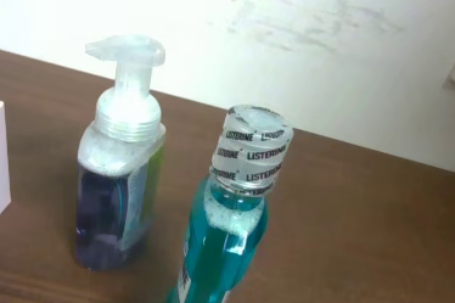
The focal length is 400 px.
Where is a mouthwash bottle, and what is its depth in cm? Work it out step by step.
Location: (228, 217)
Opposite edges: (185, 237), (251, 256)
Size in the image = √((251 − 185)² + (256 − 237)²) = 69 px
Real size ≈ 3.3 cm
Depth = focal length × real size / size in the image = 400 × 3.3 / 69 = 19.1 cm
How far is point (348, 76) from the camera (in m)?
0.586
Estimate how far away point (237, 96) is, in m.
0.606
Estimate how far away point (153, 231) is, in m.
0.354
